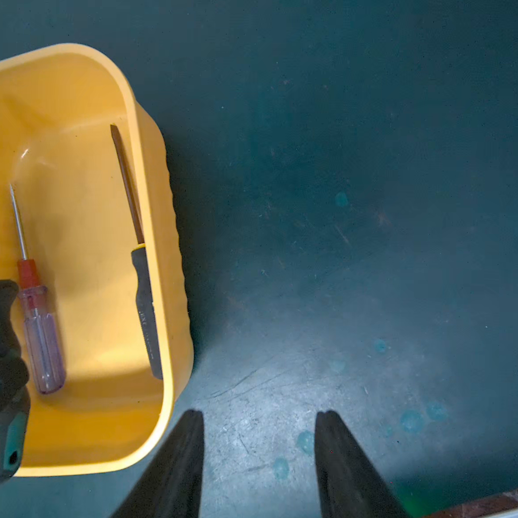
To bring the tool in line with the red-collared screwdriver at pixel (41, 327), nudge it left.
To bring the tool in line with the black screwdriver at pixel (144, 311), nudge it left.
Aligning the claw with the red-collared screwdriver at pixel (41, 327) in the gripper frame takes 177 mm left and 69 mm down.
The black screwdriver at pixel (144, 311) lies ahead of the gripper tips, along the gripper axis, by 122 mm.
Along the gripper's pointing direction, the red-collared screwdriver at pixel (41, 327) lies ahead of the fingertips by 137 mm.
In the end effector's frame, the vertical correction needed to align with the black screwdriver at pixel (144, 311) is 42 mm down.
